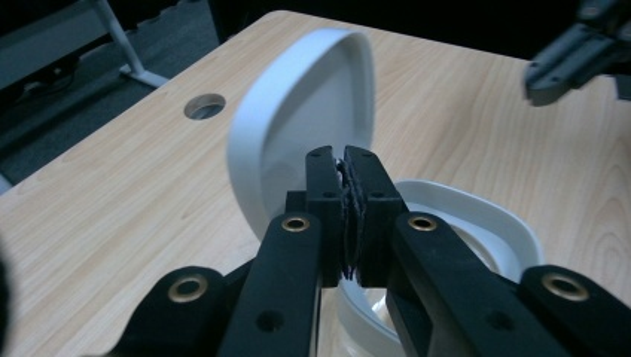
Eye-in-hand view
The picture puts point (113, 192) at a depth of 309 millimeters.
The picture puts point (26, 338) at a depth of 228 millimeters.
The picture puts point (95, 159) at a depth of 341 millimeters.
The picture puts point (435, 207) at a depth of 275 millimeters.
The picture puts point (220, 58) at a depth of 451 millimeters.
The picture puts point (424, 238) at a depth of 71 millimeters.
